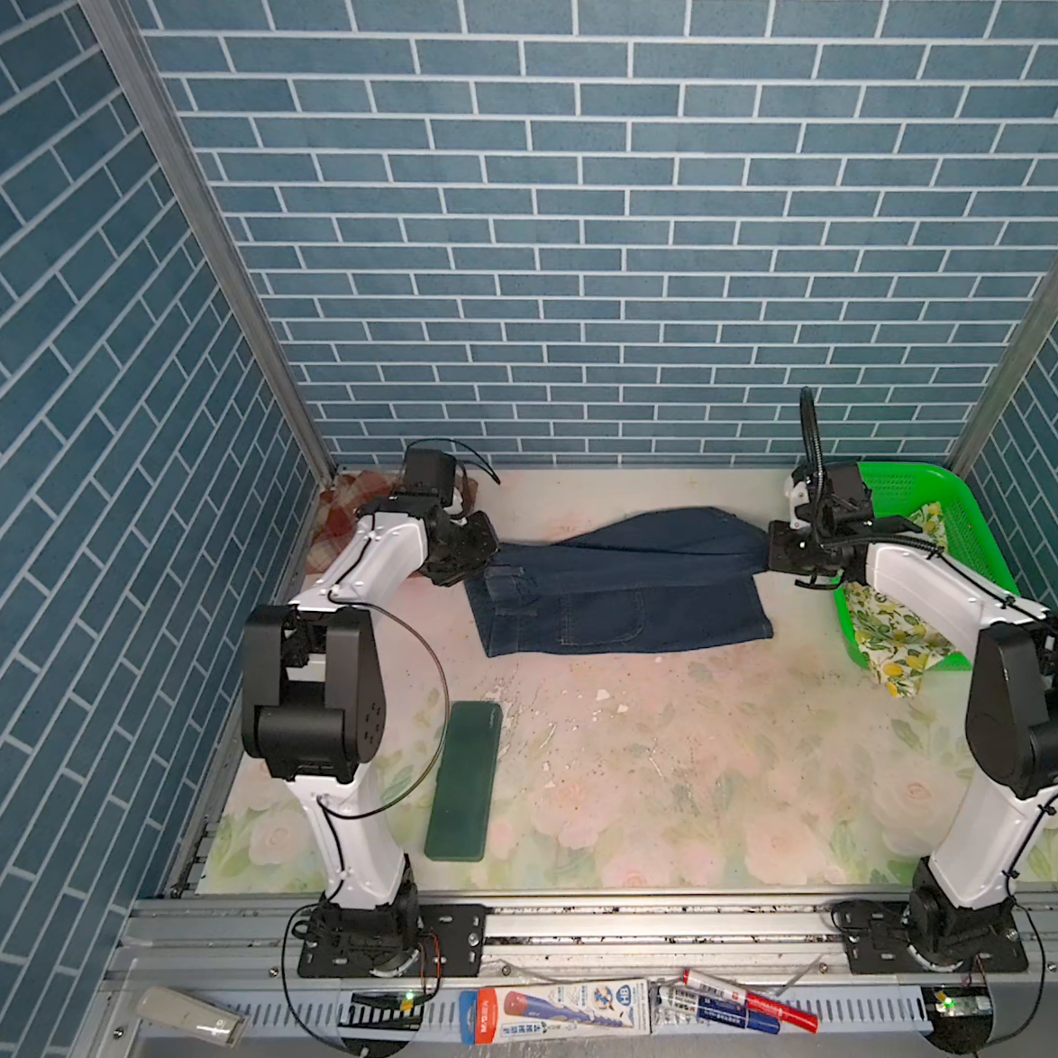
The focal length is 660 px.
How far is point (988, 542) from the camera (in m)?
1.023
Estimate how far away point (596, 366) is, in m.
1.106
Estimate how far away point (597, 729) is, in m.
0.920
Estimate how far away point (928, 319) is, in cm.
104.1
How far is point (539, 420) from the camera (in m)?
1.193
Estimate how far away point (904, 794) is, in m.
0.863
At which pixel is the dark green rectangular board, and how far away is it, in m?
(463, 782), 0.851 m
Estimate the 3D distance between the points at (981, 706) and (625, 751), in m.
0.490
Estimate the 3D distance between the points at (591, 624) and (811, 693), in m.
0.337
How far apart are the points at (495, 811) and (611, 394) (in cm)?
68.2
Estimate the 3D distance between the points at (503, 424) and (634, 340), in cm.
29.5
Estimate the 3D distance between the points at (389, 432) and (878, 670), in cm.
91.1
